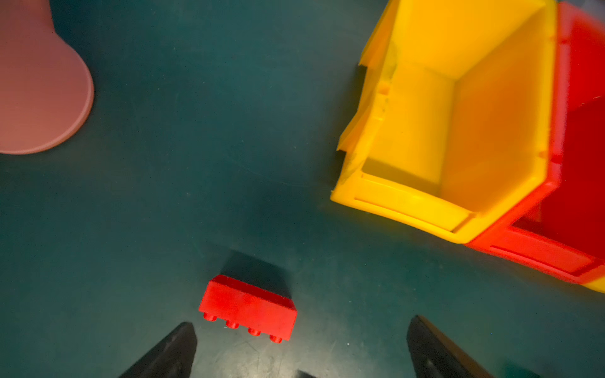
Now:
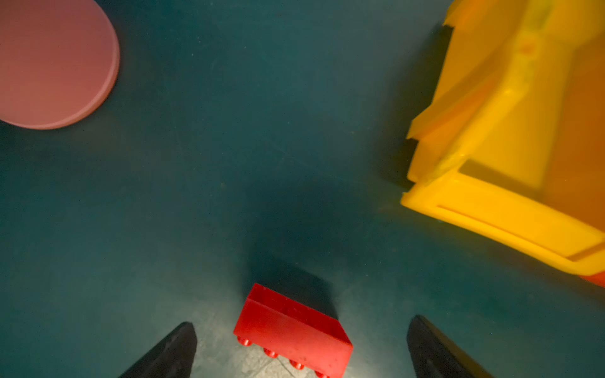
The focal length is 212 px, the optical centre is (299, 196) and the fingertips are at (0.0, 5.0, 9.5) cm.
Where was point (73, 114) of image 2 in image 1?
[50, 141]
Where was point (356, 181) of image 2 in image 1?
[299, 185]
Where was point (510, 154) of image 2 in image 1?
[415, 158]
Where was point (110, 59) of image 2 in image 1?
[86, 95]
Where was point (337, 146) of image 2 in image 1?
[283, 158]
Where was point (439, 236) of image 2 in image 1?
[368, 224]
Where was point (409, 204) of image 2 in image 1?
[336, 199]
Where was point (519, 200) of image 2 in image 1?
[409, 190]
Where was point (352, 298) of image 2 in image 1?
[302, 280]
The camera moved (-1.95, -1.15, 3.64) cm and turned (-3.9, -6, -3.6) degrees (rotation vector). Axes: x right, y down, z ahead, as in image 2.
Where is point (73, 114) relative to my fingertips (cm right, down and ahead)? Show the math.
In image 1: (50, 141)
Lens distortion: small
Without the rotation = (50, 141) rotated by (3.9, 6, 3.6) degrees = (97, 118)
Shift in x = 97 - 73 = 24 px
Pixels from centre = 97 - 299 = -202 px
Depth = (focal length * move right - pixels from centre * move ahead) / shift = (212 * (-1.95) - (-202) * 3.64) / 24 = (-413.4 - (-735.28)) / 24 = 321.88 / 24 = 13.4 cm
Right of the camera: about -14.4 cm
Down from the camera: about -4.9 cm
From the fingertips = (right, down, depth) - fingertips = (-14.4, -4.9, 13.4) - (0.0, 5.0, 9.5) = (-14.4, -9.9, 3.9) cm
If I closed now, would that point be between the fingertips? no
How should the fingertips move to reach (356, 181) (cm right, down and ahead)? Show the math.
In image 1: (299, 185)
Lens distortion: small
Without the rotation = (299, 185) rotated by (3.9, 6, 3.6) degrees = (323, 171)
Shift in x = 323 - 356 = -33 px
Pixels from centre = 323 - 299 = 24 px
Depth = (focal length * move right - pixels from centre * move ahead) / shift = (212 * (-1.95) - 24 * 3.64) / (-33) = (-413.4 - 87.36) / (-33) = -500.76 / (-33) = 15.2 cm
Right of the camera = (x - centre x) * depth / focal length = (356 - 299) * 15.2 / 212 = 4.1 cm
Down from the camera = (y - centre y) * depth / focal length = (181 - 196) * 15.2 / 212 = -1.1 cm
From the fingertips = (right, down, depth) - fingertips = (4.1, -1.1, 15.2) - (0.0, 5.0, 9.5) = (4.1, -6.1, 5.7) cm
If I closed now, would that point be between the fingertips? no
